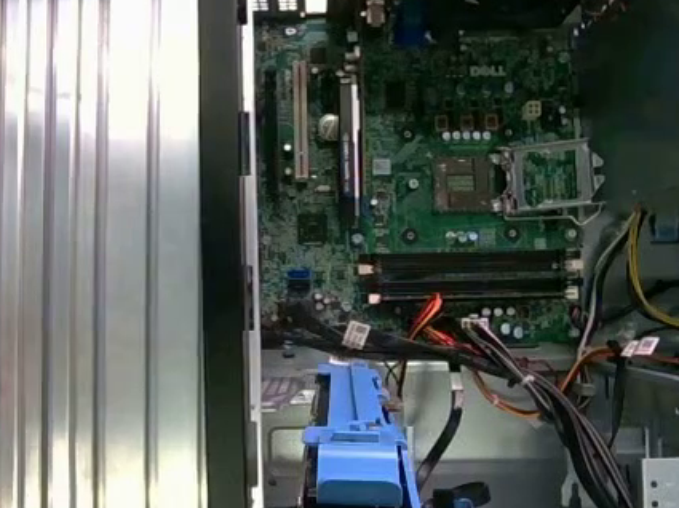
- Roughly how far is the spot at pixel (379, 318) from the spot at pixel (488, 139) in the actual scene?
- About 15cm, straight-line.
- What's the as-the-crow-flies distance from the spot at pixel (299, 82) to the spot at pixel (142, 267)?
- Somewhere around 18cm.
- please estimate depth for the spot at pixel (299, 82)
- Close to 46cm.
- How far away from the viewer does the spot at pixel (273, 381) sit?
- I'd estimate 44cm.
- If I'm looking through this camera, how far away is the spot at pixel (29, 315)?
- Maybe 47cm.
- What distance separates the spot at pixel (107, 347) from the camera?
- The depth is 47cm.
